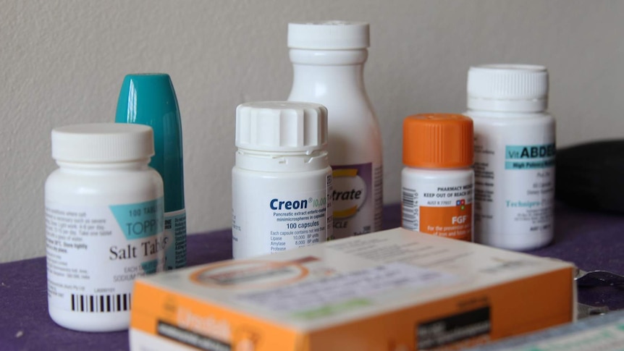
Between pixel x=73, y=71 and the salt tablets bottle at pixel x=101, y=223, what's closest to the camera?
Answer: The salt tablets bottle at pixel x=101, y=223 is closer to the camera.
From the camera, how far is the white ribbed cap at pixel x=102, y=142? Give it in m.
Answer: I'd estimate 0.573 m.
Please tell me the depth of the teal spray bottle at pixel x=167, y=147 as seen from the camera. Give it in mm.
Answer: It's about 651 mm away.
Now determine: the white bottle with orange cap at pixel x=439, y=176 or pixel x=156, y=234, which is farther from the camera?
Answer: It's the white bottle with orange cap at pixel x=439, y=176.
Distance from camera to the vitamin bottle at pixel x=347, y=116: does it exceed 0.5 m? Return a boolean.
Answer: true
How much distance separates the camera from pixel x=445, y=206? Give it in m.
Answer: 0.693 m or so.
